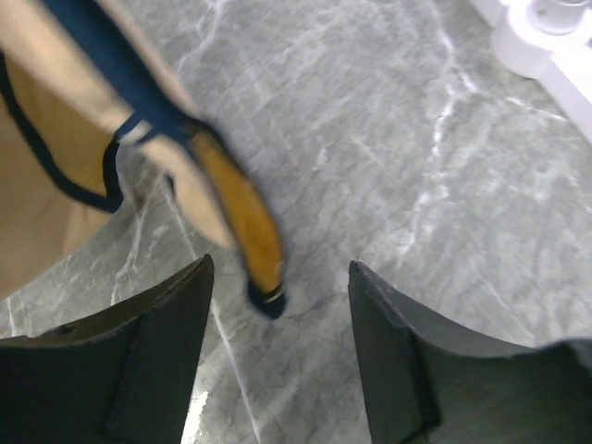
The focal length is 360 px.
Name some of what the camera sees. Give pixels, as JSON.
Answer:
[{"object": "tan strip", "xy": [242, 217]}, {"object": "underwear", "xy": [42, 180]}]

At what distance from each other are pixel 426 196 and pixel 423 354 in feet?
0.557

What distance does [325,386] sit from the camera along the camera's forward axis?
17.7 cm

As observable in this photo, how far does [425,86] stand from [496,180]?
8.2 cm

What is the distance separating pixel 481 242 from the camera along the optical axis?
20.6 centimetres

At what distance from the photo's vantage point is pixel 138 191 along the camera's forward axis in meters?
0.217

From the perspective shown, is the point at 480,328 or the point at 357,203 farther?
the point at 357,203

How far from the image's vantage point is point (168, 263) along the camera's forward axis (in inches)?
7.86

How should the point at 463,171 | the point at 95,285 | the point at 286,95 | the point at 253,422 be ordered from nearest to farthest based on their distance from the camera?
the point at 253,422 → the point at 95,285 → the point at 463,171 → the point at 286,95

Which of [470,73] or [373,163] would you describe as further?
[470,73]

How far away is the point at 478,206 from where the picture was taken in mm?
215

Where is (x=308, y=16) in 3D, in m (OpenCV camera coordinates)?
(0.011, -0.160, 0.277)

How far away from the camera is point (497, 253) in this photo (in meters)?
0.204

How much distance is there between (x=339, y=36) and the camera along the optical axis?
0.269 metres

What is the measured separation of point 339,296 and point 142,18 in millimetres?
253

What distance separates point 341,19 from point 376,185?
14.5 centimetres

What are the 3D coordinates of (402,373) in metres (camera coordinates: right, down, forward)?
(0.022, 0.030, 0.074)

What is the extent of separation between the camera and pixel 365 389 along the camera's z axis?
0.113 m
